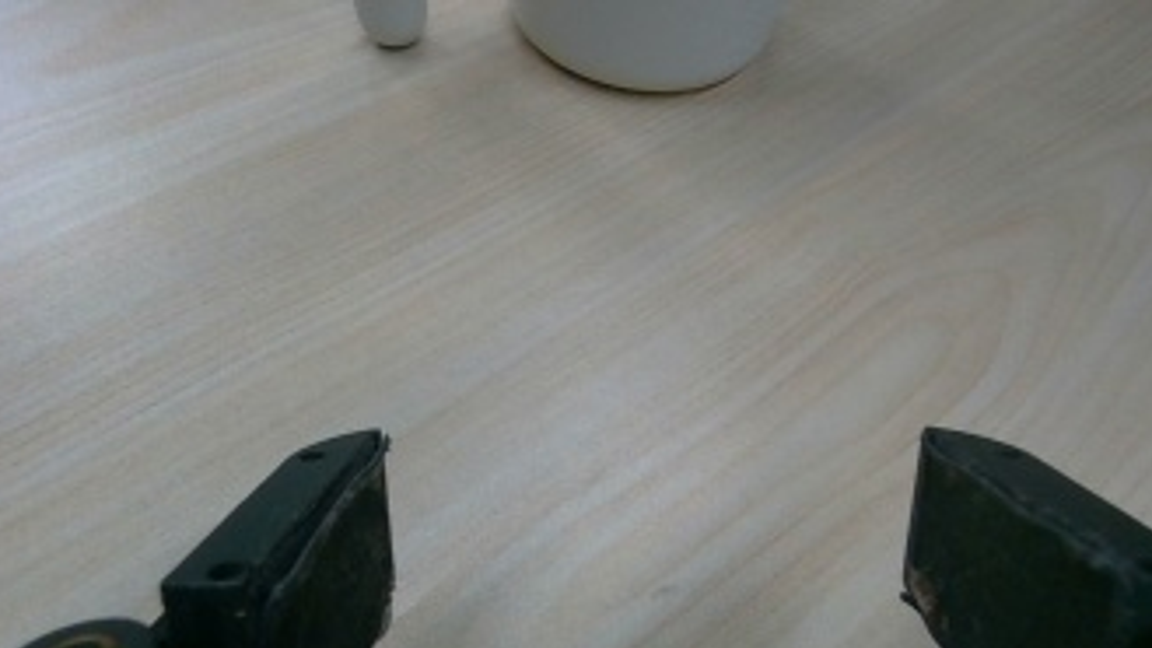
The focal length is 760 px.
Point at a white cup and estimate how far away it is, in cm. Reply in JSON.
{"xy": [646, 43], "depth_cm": 17.9}
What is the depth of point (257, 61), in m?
0.187
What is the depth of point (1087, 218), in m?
0.184
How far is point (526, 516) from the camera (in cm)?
13.0
